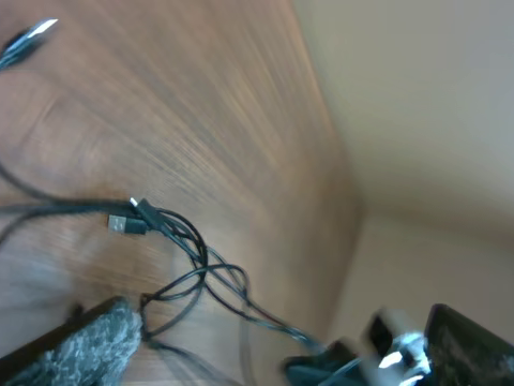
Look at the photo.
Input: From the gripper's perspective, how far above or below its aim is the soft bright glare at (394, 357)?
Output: down: 21.4 cm
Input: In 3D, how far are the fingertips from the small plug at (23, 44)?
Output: 21.3 cm
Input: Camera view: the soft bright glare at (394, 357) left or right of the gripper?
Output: right
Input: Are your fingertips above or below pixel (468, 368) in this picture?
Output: above
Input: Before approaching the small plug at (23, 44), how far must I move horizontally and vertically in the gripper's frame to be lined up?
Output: left: 14.7 cm; up: 6.3 cm
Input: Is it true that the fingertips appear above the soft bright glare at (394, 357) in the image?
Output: yes
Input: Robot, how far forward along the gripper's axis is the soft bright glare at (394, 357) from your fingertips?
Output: 15.8 cm
